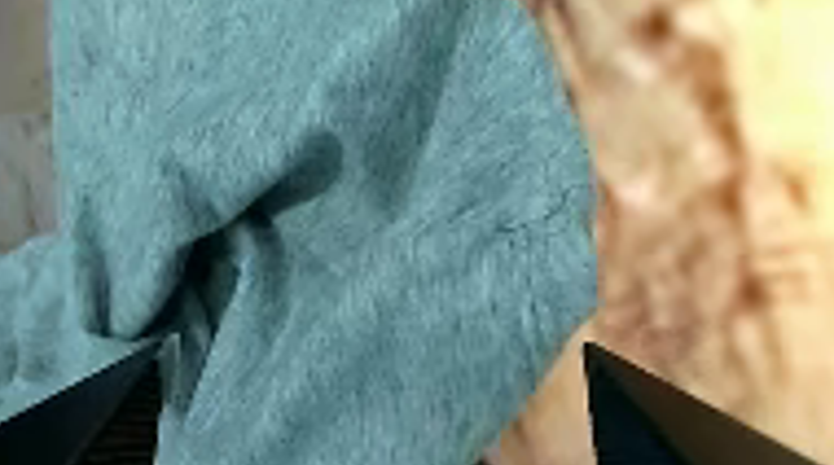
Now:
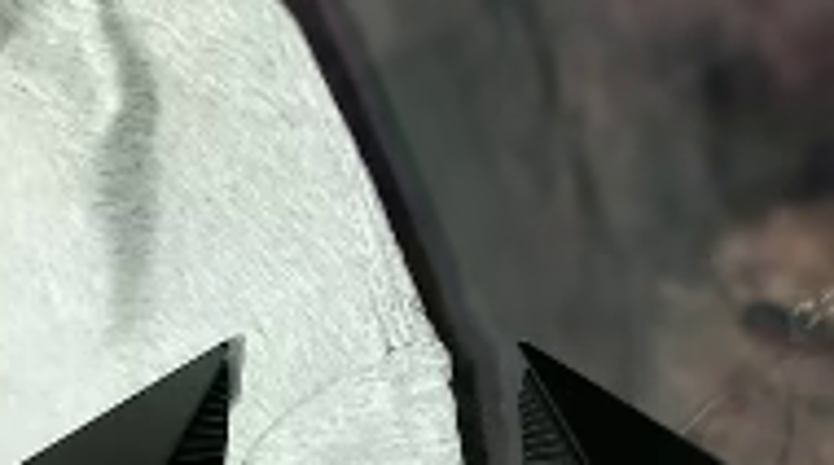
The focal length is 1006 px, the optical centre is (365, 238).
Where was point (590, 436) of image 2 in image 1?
on the gripper
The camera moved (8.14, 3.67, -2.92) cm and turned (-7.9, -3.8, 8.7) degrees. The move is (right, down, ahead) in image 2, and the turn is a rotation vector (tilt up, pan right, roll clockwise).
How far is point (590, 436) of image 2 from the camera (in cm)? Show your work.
In image 1: it moves with the camera, so can't triangulate
Depth by eye ≈ 8.9 cm
